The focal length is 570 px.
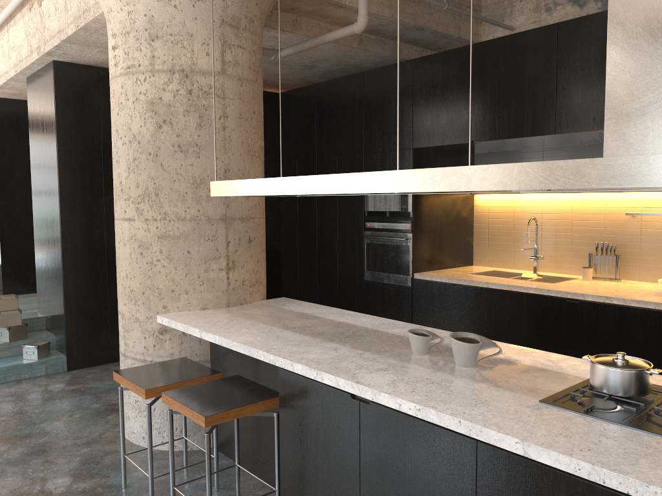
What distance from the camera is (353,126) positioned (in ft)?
20.2

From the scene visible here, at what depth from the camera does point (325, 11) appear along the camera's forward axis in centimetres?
500

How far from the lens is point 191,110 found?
12.1ft

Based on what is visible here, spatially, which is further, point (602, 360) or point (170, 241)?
point (170, 241)

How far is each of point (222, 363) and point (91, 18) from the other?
2.71 m

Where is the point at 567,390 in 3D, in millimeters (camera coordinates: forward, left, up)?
(2142, -883, -533)

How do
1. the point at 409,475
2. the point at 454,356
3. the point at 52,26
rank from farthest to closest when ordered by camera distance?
the point at 52,26 → the point at 454,356 → the point at 409,475

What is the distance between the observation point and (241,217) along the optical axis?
393 cm

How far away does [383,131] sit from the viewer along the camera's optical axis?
583 centimetres

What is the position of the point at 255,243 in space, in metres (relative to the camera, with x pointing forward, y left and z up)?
(4.07, 0.53, 0.03)

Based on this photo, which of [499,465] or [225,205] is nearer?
[499,465]

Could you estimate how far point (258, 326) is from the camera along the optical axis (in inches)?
130

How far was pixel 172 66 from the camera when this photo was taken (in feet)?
12.0

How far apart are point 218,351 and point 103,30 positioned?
8.93 feet

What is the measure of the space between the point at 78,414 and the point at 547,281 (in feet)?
14.0

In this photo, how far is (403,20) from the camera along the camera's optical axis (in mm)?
5279

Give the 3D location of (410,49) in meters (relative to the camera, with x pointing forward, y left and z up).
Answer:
(6.11, -0.85, 2.12)

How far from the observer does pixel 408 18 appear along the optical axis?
5.32 m

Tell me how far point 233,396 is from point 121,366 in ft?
5.20

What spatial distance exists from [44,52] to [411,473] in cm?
497

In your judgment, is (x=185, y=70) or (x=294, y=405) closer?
(x=294, y=405)

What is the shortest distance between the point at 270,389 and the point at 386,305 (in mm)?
3113

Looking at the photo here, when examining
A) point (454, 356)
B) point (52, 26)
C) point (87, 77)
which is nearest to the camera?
point (454, 356)
